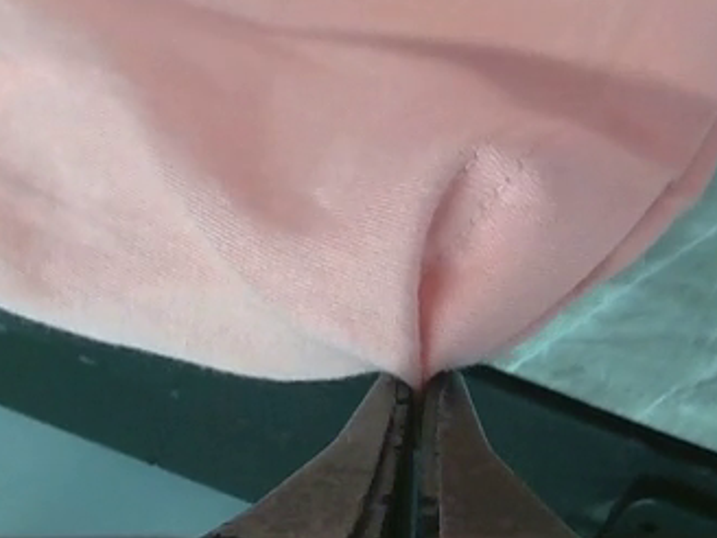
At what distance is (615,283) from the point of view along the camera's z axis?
0.221m

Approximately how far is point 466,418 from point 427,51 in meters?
0.103

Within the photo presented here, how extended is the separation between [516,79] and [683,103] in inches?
1.42

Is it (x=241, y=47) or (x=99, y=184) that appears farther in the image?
(x=99, y=184)

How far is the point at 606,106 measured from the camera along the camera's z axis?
18.2 centimetres

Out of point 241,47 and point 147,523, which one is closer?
point 241,47

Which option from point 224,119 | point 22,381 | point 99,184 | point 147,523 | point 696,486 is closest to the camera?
point 224,119

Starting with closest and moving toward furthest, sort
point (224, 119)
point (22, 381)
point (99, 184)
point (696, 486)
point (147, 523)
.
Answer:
point (224, 119) < point (99, 184) < point (696, 486) < point (22, 381) < point (147, 523)

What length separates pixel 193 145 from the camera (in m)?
0.203

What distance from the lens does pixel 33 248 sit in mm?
243

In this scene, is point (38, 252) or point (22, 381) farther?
point (22, 381)

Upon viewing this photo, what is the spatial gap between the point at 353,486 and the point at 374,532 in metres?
0.012

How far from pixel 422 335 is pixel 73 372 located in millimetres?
215

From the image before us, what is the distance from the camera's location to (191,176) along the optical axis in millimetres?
203

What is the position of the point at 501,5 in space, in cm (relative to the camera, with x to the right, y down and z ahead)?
(3.1, -5.6, 18.2)

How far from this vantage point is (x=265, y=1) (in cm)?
20.1

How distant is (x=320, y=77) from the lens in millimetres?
199

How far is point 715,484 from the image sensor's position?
25.6cm

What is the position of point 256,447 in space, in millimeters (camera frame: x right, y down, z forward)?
(-37, 66, 324)

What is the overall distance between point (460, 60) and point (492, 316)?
6.3 centimetres

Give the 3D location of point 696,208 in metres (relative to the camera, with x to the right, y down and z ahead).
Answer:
(0.081, -0.014, 0.199)

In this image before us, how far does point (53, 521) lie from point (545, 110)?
34.3 centimetres

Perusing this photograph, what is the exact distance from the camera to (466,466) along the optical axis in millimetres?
96
